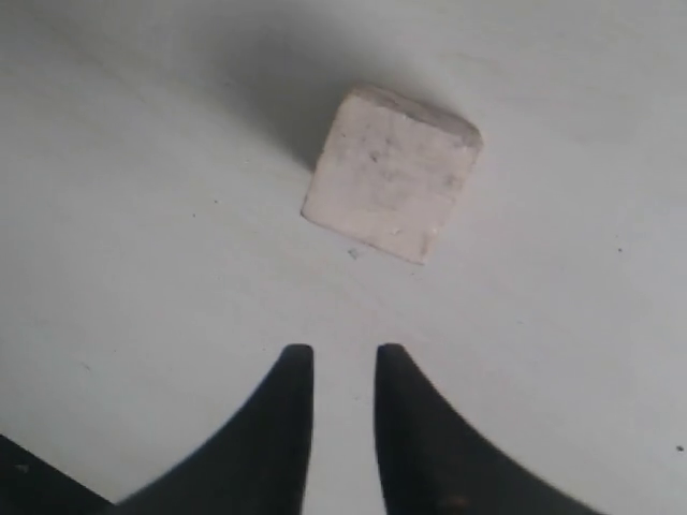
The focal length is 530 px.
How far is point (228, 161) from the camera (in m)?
0.194
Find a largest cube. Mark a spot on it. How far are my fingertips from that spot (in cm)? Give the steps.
Where the fingertips would meet: pixel (339, 377), depth: about 12.0 cm
Largest cube: pixel (397, 160), depth: about 14.2 cm
Ahead = object depth - fingertip depth = 14.2 - 12.0 = 2.2 cm
Right of the fingertips: about 1.6 cm
Down from the fingertips: about -5.2 cm
Straight-line distance = sqrt(ahead^2 + right^2 + down^2) = sqrt(2.2^2 + 1.6^2 + (-5.2)^2) = 5.9 cm
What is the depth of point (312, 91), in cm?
17.9
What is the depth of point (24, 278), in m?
0.231
